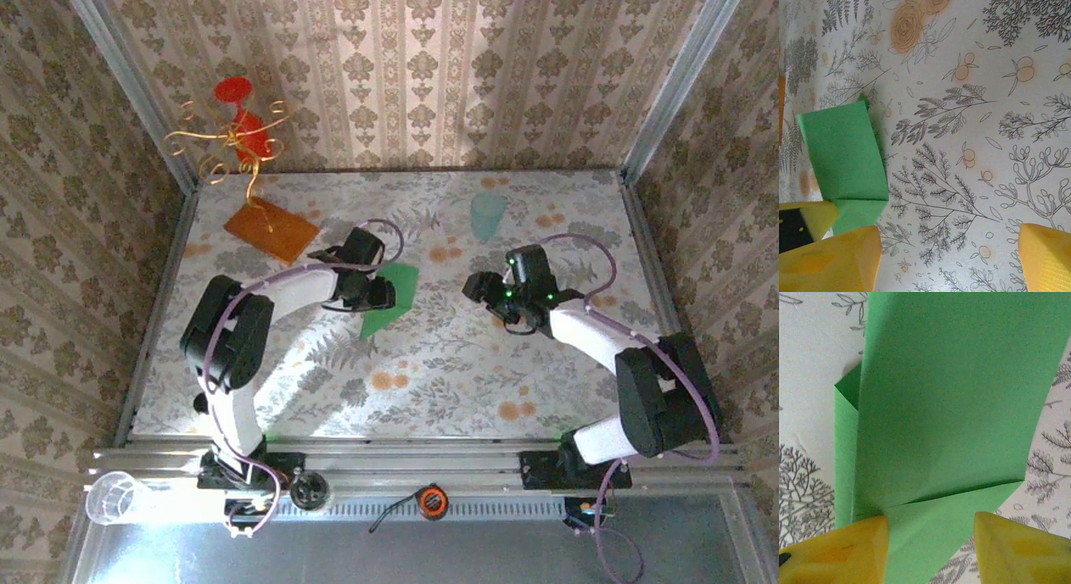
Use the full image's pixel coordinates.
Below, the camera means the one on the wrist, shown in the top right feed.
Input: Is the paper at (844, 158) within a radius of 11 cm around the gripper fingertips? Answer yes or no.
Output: no
